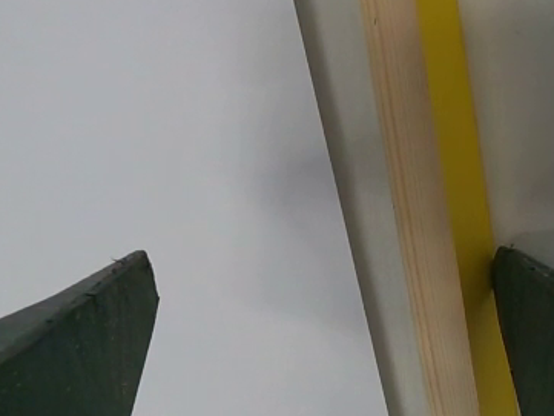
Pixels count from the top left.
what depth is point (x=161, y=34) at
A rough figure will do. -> Approx. 21 centimeters.
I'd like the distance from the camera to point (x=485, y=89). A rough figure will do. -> Approx. 14 centimeters.
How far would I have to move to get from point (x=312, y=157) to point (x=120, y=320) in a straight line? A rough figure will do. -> Approx. 8 centimeters.
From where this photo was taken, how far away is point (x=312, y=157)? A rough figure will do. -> Approx. 18 centimeters.
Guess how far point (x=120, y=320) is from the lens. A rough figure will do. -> Approx. 13 centimeters.
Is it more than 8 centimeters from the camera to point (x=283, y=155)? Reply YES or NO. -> YES.
